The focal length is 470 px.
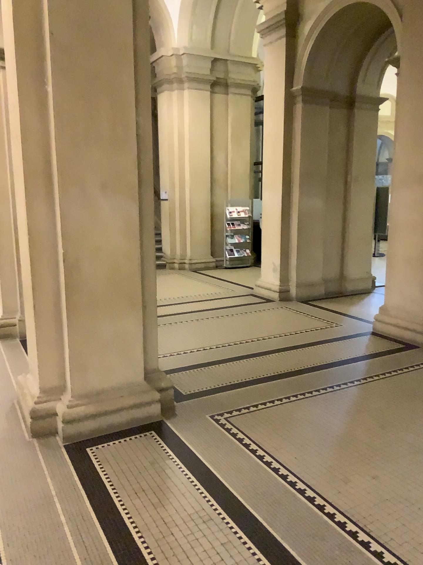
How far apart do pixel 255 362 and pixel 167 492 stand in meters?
2.17

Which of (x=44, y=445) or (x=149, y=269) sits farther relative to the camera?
(x=149, y=269)

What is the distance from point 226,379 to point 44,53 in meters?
2.92

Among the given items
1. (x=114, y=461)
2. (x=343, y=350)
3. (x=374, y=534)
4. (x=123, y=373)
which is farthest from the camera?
(x=343, y=350)

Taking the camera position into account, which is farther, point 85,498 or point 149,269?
point 149,269

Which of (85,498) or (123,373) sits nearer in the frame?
(85,498)

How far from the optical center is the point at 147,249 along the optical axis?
3477 millimetres

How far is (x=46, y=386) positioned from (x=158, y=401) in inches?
32.5

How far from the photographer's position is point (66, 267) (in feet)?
10.4

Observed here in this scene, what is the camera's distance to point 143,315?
11.5ft

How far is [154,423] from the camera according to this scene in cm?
340

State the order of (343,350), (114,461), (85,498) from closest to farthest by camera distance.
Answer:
(85,498)
(114,461)
(343,350)

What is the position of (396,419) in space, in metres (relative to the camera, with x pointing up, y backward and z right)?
(-1.04, -3.42, 1.36)

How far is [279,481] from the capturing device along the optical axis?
8.86 feet

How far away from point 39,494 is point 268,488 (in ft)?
4.20

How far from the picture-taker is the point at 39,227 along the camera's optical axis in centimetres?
326

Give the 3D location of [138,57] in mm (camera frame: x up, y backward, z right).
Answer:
(1478, -3164, -486)

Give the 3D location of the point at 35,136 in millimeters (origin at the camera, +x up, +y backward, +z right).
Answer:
(932, -3133, -1174)

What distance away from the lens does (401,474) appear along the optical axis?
277 centimetres

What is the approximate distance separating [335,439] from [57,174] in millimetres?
2574

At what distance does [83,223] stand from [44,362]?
105 centimetres

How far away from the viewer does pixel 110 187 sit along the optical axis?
3189 mm

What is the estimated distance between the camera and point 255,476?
2.75 m
